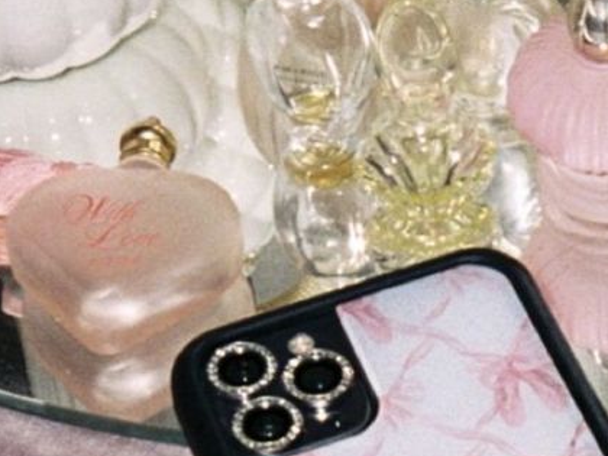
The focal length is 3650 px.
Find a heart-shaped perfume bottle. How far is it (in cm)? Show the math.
Pixel: (125, 243)
Endpoints: (15, 275), (238, 212)
Span in the image = sqrt((238 - 15)^2 + (275 - 212)^2) = 232 px
True span: about 5.7 cm
Depth = focal length * true span / span in the image = 3650 * 5.7 / 232 = 89.7 cm
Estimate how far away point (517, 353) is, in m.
0.861
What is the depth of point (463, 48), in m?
0.940
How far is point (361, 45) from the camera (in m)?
0.924
